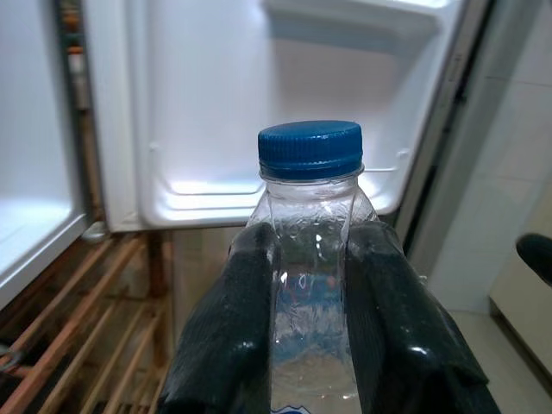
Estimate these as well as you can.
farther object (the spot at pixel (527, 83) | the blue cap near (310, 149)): spot at pixel (527, 83)
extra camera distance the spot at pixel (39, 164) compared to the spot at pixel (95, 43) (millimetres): 63
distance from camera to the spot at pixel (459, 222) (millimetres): 1072
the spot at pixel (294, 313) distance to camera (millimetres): 98
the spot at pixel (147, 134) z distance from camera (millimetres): 359
